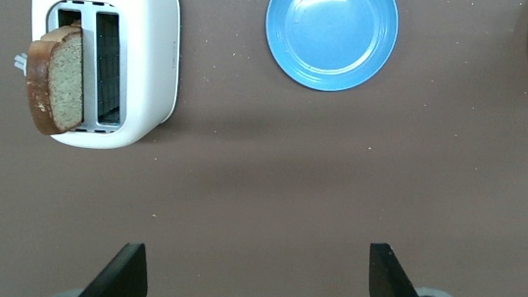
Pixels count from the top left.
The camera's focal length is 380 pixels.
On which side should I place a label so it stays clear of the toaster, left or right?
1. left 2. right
2. right
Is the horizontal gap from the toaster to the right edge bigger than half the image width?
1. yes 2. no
1. yes
